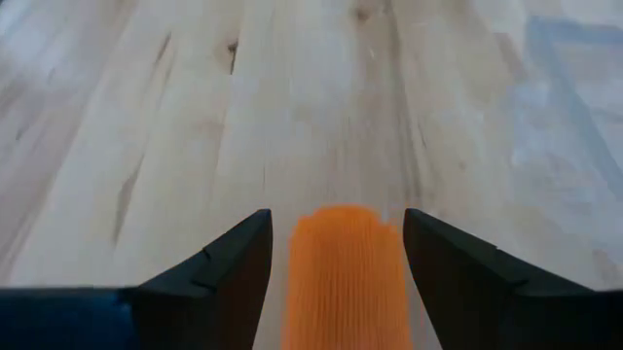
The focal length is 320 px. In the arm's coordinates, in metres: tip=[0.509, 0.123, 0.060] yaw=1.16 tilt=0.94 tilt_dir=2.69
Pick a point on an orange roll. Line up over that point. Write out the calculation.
Orange roll: pixel (347, 311)
Where the gripper would land: (331, 257)
Offset right in the image ≈ 0.006 m
Offset up in the image ≈ -0.021 m
Image right, in the arm's axes = (cos(yaw), sin(yaw)) = (cos(1.16), sin(1.16)) = (0.399, 0.917)
Image up, in the arm's axes = (-sin(yaw), cos(yaw)) = (-0.917, 0.399)
Move = offset right * image right + offset up * image up = 0.006 * (0.399, 0.917) + (-0.021) * (-0.917, 0.399) = (0.022, -0.003) m
Target = tip + move = (0.509, 0.123) + (0.022, -0.003) = (0.531, 0.120) m
Distance to move = sqrt(0.022^2 + (-0.003)^2) = 0.022 m
Lined up already (within 0.02 m)? 0.022 >= 0.02, so no
